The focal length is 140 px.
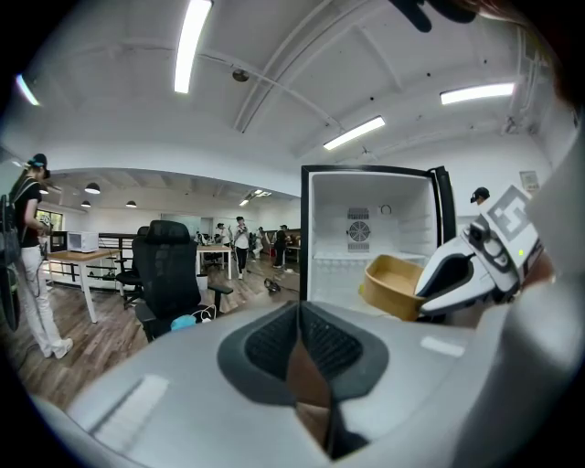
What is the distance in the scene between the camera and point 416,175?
313 mm

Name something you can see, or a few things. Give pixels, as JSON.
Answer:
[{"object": "container", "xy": [395, 286]}]

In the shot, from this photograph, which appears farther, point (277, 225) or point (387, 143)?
point (277, 225)

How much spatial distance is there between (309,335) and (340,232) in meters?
0.503

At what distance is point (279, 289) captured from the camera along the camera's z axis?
72.0 cm

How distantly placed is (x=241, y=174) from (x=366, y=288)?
3.168 meters

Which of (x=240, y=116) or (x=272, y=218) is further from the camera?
(x=272, y=218)

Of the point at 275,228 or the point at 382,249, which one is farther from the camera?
the point at 275,228

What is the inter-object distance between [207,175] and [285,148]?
2.190 metres

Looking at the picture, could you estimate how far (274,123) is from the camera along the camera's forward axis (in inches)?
99.87

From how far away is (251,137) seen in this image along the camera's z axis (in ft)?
9.193

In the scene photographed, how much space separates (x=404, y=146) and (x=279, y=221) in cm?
443.7

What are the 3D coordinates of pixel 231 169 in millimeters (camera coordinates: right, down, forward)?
(-1316, -1349, 2610)

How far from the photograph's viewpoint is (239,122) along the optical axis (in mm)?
2398

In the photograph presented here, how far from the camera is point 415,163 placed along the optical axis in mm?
2371

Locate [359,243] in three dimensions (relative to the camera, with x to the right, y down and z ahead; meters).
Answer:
(0.267, 0.041, 0.533)

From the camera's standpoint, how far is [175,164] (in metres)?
1.879

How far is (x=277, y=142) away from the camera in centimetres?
314.0
